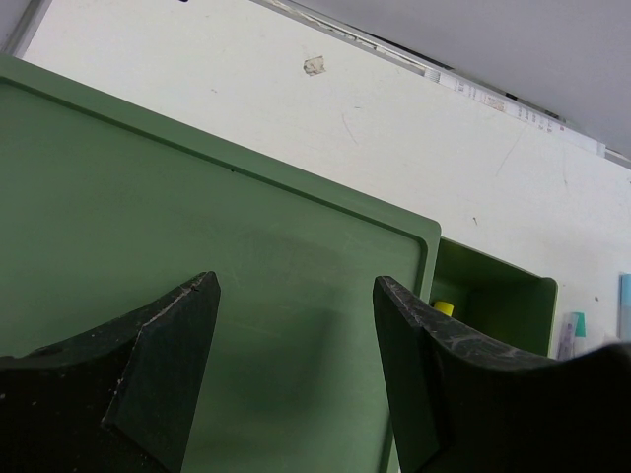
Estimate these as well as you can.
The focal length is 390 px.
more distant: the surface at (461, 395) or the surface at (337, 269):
The surface at (337, 269)
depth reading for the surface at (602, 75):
48.9 centimetres
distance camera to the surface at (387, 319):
12.2 centimetres
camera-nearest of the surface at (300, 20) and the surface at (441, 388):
The surface at (441, 388)
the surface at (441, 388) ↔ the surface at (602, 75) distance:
59.5 centimetres
